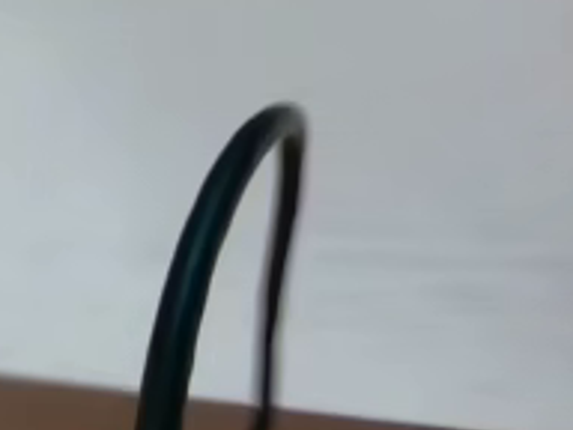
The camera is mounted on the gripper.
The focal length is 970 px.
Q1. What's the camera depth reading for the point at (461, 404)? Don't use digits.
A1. six hundred fourteen millimetres

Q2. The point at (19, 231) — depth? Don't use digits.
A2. six hundred forty-eight millimetres

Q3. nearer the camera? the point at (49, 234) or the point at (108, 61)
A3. the point at (108, 61)

